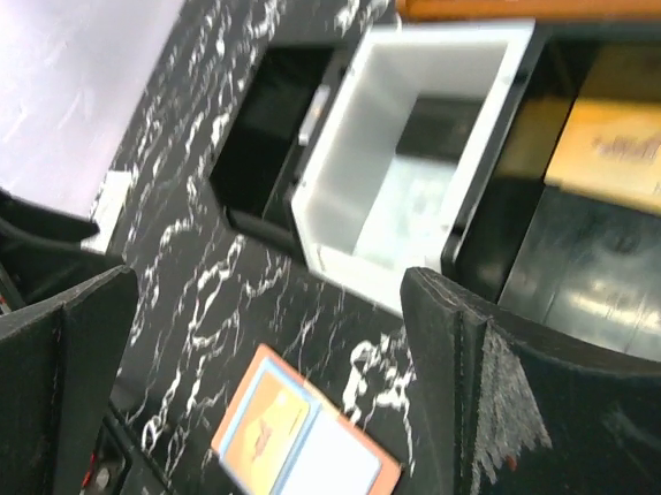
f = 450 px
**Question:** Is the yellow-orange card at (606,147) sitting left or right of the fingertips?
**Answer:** Looks like right.

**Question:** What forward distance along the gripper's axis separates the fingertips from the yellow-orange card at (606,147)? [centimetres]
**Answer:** That'd be 11.5 centimetres.

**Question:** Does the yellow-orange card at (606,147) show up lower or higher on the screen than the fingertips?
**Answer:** In the photo, the yellow-orange card at (606,147) appears higher than the fingertips.

